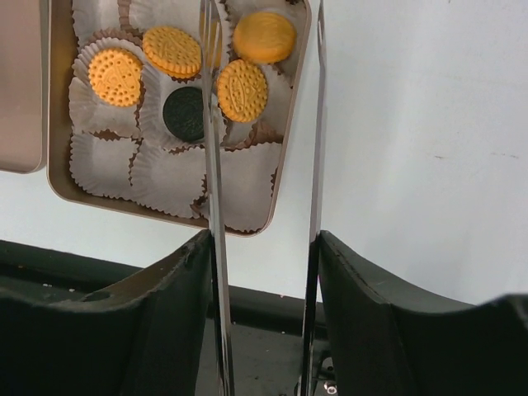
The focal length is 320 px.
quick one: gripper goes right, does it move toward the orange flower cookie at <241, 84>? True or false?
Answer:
False.
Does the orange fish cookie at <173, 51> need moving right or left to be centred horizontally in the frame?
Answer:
right
